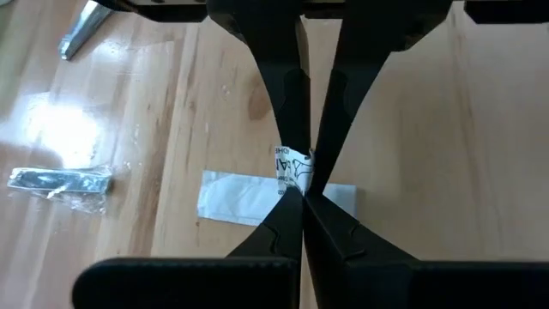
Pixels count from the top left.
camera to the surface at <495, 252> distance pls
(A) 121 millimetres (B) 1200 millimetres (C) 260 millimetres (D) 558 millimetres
A
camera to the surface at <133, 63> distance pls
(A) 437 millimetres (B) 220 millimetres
B
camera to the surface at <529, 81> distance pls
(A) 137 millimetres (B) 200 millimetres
A
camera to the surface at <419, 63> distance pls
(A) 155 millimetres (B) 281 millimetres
A
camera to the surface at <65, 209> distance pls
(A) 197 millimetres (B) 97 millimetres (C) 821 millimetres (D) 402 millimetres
A
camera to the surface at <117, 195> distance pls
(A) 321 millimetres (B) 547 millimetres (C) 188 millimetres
C
